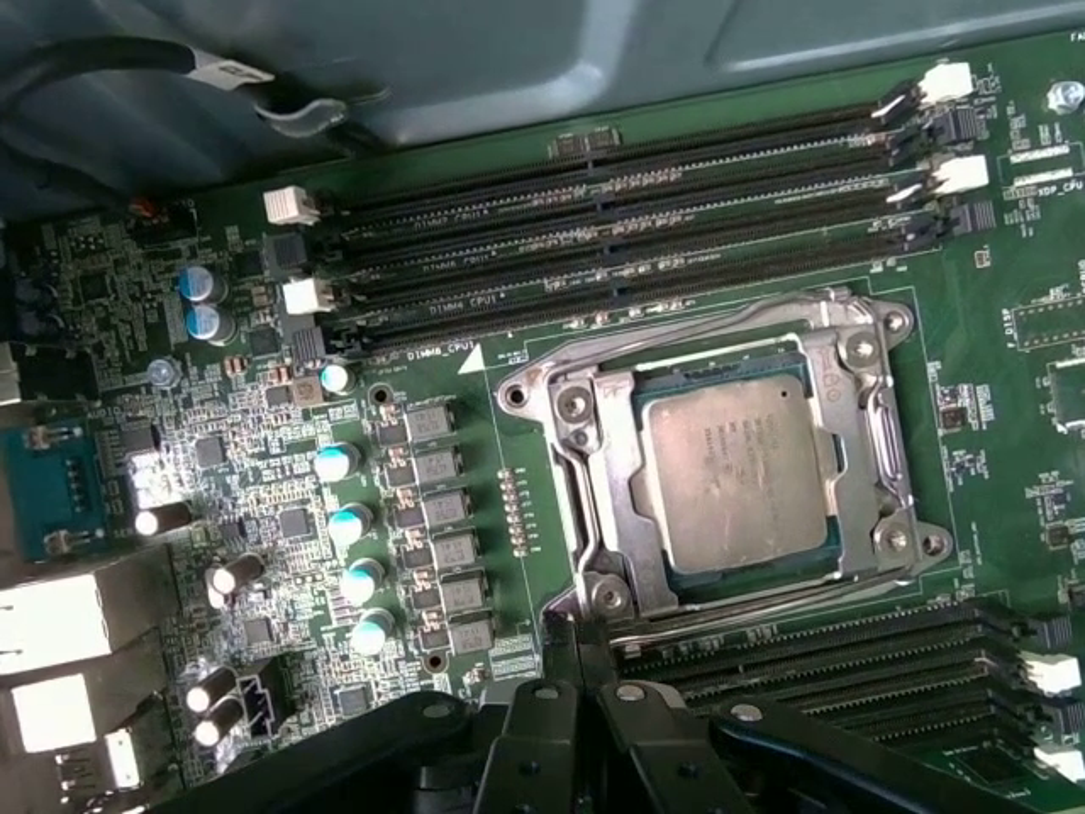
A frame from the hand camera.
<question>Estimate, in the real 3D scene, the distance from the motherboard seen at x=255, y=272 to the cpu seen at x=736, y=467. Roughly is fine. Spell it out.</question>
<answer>One hundred twenty-five millimetres</answer>
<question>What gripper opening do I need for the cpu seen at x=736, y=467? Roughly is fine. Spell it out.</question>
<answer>Forty-two millimetres</answer>
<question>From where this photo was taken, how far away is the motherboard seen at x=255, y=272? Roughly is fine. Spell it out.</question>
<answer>One hundred sixty-three millimetres</answer>
